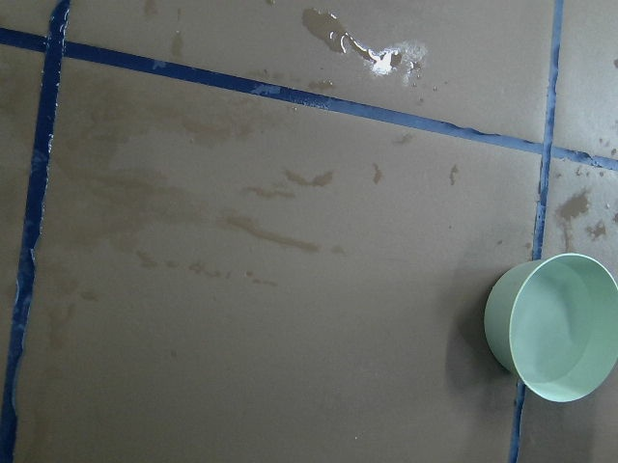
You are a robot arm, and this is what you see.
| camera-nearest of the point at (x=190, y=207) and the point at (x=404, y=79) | the point at (x=190, y=207) |
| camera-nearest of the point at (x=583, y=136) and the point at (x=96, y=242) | the point at (x=96, y=242) |
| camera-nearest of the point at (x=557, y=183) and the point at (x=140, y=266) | the point at (x=140, y=266) |
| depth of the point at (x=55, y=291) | 11.3 inches |
